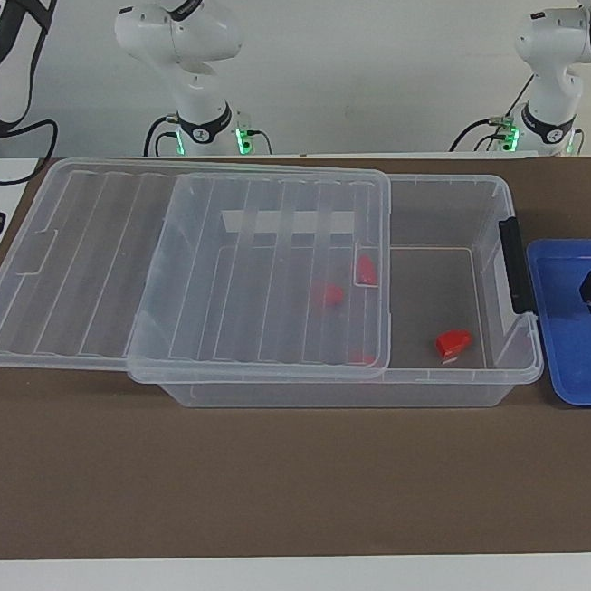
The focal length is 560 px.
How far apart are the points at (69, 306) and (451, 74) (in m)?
1.399
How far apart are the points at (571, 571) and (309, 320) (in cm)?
50.7
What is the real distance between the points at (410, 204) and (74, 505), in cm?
78.8
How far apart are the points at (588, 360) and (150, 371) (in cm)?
70.6
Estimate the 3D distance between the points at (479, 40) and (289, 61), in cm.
59.5
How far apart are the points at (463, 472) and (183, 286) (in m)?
0.513
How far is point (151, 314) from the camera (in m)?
0.804
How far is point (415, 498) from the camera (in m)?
0.833
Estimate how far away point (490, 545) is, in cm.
79.2
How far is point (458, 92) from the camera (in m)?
1.861
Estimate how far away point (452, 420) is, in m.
0.902
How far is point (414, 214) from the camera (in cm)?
115.3
